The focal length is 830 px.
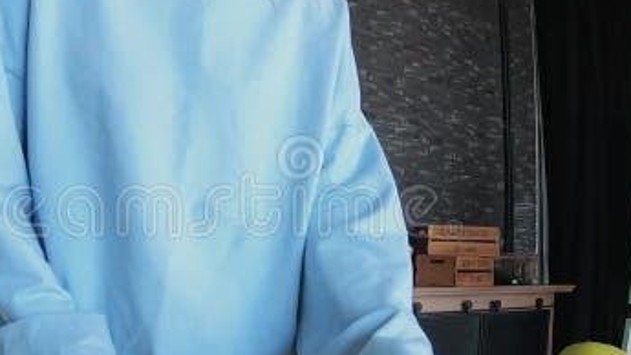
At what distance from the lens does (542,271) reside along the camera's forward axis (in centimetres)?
673

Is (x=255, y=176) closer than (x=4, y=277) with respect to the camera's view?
No

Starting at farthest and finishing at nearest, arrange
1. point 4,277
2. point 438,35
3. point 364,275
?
point 438,35 > point 364,275 > point 4,277

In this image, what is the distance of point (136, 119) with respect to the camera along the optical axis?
1.09 meters

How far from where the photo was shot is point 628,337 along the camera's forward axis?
4124mm

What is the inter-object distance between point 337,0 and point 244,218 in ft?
1.32

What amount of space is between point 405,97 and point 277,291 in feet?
17.9

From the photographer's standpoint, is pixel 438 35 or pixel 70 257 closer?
pixel 70 257

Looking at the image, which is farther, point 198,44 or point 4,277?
point 198,44

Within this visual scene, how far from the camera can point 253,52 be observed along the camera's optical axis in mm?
1194

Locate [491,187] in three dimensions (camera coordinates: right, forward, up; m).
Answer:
(1.39, 7.04, -0.08)

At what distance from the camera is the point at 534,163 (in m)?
7.34

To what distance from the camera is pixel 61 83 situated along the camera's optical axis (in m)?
1.11

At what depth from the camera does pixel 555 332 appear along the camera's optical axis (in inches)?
248

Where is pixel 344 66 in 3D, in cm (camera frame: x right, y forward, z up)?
(4, 130, 17)

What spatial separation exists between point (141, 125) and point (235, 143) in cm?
14

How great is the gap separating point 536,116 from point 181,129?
21.6 feet

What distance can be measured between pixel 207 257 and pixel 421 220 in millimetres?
5527

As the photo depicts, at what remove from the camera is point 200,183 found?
114 centimetres

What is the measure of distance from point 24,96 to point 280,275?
0.44 metres

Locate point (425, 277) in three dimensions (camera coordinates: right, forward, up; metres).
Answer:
(0.63, 5.10, -0.59)

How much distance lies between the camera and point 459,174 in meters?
6.86

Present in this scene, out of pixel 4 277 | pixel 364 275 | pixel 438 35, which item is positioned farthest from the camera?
pixel 438 35
